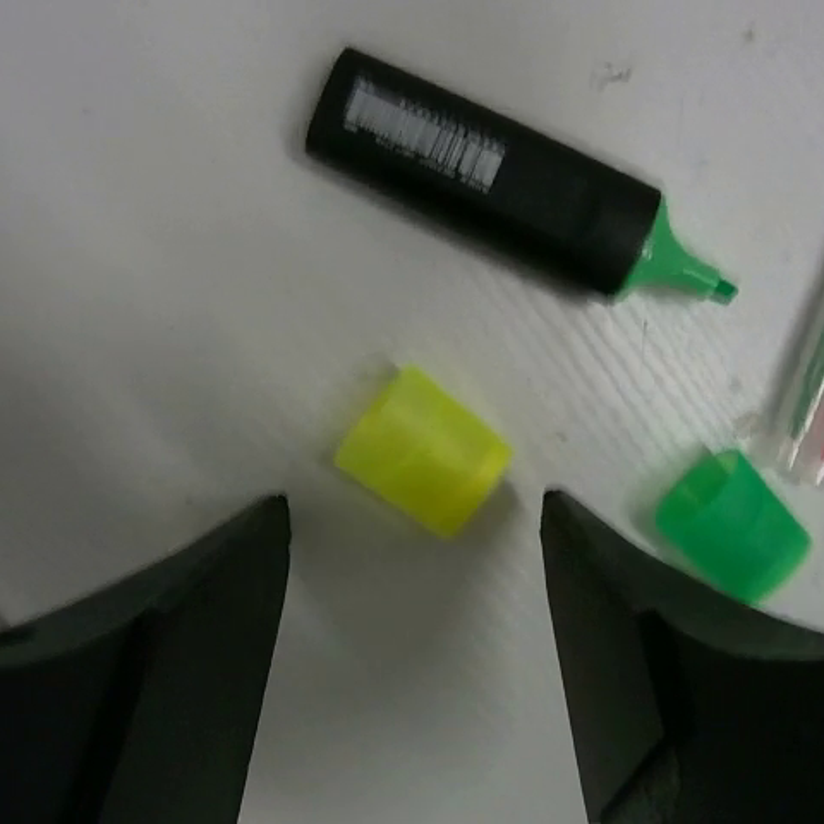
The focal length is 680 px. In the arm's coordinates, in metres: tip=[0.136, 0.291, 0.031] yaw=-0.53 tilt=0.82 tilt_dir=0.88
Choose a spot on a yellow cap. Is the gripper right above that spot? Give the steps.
Yellow cap: pixel (419, 450)
Going straight down, the gripper lands at: (415, 504)
Offset right in the picture ≈ 0.000 m
Offset up in the picture ≈ 0.013 m
Picture right, in the arm's axes = (cos(yaw), sin(yaw)) = (cos(-0.53), sin(-0.53)) = (0.863, -0.506)
Picture up, in the arm's axes = (-sin(yaw), cos(yaw)) = (0.506, 0.863)
Move = offset right · picture right + offset up · picture up = 0.000 · (0.863, -0.506) + 0.013 · (0.506, 0.863) = (0.007, 0.011) m
Target = tip + move = (0.136, 0.291) + (0.007, 0.011) = (0.143, 0.302) m
Distance to move = √(0.007² + 0.011²) = 0.013 m
Lined up (within 0.02 m)? 0.013 < 0.02, so yes
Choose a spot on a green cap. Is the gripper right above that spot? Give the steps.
Green cap: pixel (720, 515)
Going straight down, the gripper lands at: (415, 504)
Offset right in the picture ≈ 0.071 m
Offset up in the picture ≈ -0.005 m
Picture right, in the arm's axes = (cos(yaw), sin(yaw)) = (cos(-0.53), sin(-0.53)) = (0.863, -0.506)
Picture up, in the arm's axes = (-sin(yaw), cos(yaw)) = (0.506, 0.863)
Move = offset right · picture right + offset up · picture up = 0.071 · (0.863, -0.506) + (-0.005) · (0.506, 0.863) = (0.059, -0.040) m
Target = tip + move = (0.136, 0.291) + (0.059, -0.040) = (0.195, 0.251) m
Distance to move = √(0.059² + (-0.040)²) = 0.071 m
Lined up (within 0.02 m)? 0.071 ≥ 0.02, so no
